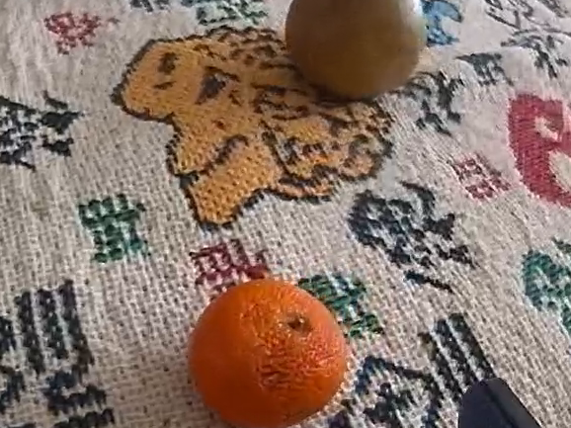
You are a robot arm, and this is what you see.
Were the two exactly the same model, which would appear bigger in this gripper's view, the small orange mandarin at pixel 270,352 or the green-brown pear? the small orange mandarin
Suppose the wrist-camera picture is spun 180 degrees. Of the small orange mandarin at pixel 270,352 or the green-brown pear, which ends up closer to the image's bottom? the green-brown pear
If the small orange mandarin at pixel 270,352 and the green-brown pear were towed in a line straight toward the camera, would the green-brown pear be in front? no
